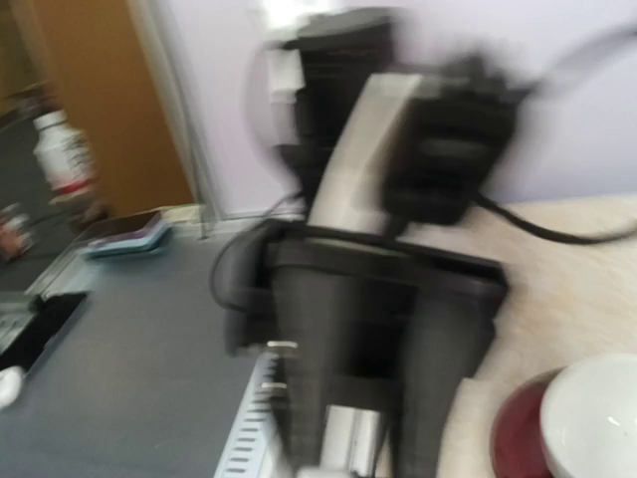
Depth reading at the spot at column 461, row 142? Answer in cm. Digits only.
11.9
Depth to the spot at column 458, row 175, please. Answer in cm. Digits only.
12.9
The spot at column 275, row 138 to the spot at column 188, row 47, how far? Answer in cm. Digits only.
17.8
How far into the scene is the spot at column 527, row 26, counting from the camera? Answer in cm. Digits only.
57.5
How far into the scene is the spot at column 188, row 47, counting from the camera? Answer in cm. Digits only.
66.9
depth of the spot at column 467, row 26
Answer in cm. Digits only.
59.2
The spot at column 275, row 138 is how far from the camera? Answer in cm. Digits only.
72.2
